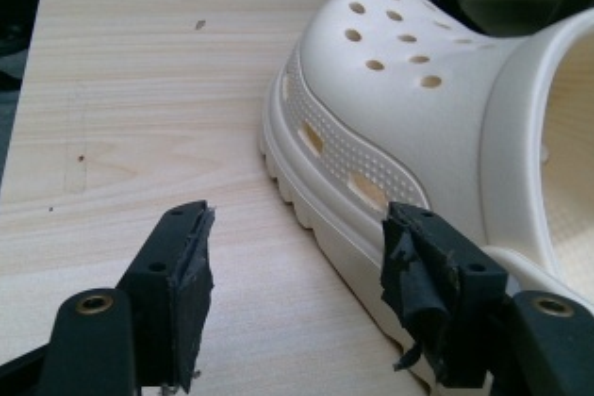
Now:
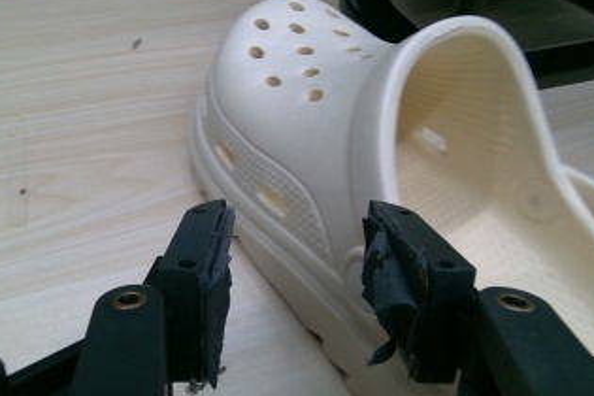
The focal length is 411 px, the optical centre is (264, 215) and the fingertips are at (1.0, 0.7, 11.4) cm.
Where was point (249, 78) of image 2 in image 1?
[346, 60]
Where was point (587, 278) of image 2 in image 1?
out of view
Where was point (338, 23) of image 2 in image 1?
[436, 16]
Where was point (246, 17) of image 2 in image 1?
out of view
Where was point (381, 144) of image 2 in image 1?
[528, 133]
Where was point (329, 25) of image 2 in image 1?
[427, 16]
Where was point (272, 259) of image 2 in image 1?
[355, 254]
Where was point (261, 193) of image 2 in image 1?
[352, 182]
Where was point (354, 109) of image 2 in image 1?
[489, 96]
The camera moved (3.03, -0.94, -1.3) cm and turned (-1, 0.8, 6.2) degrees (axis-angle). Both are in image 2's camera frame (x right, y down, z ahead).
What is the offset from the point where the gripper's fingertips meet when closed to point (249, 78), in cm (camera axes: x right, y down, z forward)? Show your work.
In image 1: (346, 60)
Lens distortion: small
Without the rotation = (346, 60) rotated by (1, -0.8, -6.2) degrees = (323, 44)
Parallax in x = 323 - 249 = 74 px
Pixels from centre = 323 - 264 = 59 px
Depth = (focal length * move right - pixels from centre * move ahead) / parallax = (411 * 3.03 - 59 * (-1.3)) / 74 = (1245.33 - (-76.7)) / 74 = 1322.03 / 74 = 17.9 cm
Right of the camera = (x - centre x) * depth / focal length = (249 - 264) * 17.9 / 411 = -0.7 cm
Down from the camera = (y - centre y) * depth / focal length = (78 - 215) * 17.9 / 411 = -6.0 cm
From the fingertips = (right, down, depth) - fingertips = (-0.7, -6.0, 17.9) - (1.0, 0.7, 11.4) = (-1.7, -6.7, 6.5) cm
Would closing now pinch that exact spot? no
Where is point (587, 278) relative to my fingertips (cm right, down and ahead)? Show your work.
In image 1: out of view, so can't triangulate
Estimated depth ≈ 16.9 cm
Right of the camera ≈ 13.5 cm
Down from the camera ≈ 2.6 cm
From the fingertips = (right, down, depth) - fingertips = (13.5, 2.6, 16.9) - (1.0, 0.7, 11.4) = (12.5, 1.9, 5.5) cm
Would closing now pinch that exact spot? no
